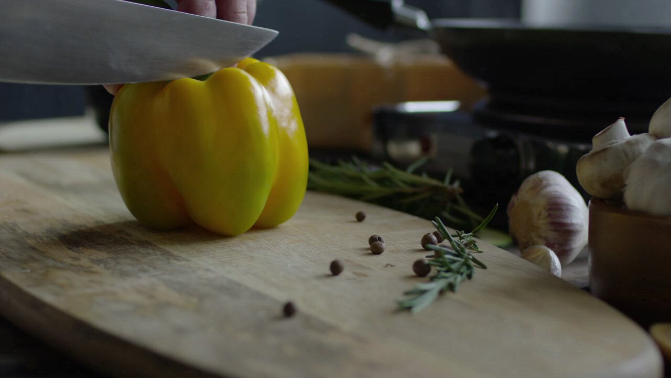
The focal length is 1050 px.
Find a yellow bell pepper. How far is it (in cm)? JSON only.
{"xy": [210, 149], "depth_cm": 51.6}
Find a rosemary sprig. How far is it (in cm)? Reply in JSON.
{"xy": [394, 189], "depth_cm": 60.2}
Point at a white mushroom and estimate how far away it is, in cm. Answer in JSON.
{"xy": [610, 160], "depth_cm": 45.1}
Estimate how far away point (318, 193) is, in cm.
63.5
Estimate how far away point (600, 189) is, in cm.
45.5
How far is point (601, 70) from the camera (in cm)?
57.3
